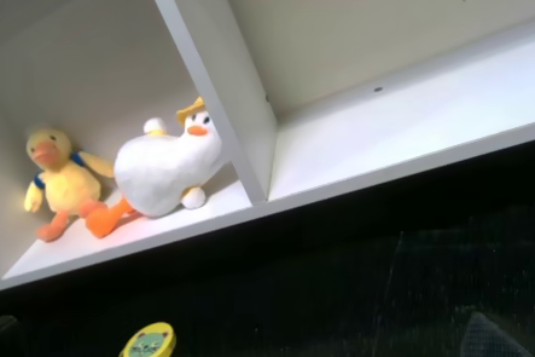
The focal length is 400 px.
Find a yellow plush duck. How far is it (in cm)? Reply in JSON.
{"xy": [65, 179], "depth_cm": 45.7}
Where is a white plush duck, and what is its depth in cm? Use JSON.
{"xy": [164, 166], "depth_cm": 34.2}
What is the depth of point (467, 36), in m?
0.396
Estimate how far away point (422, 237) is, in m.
0.330
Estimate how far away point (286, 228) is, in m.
0.431
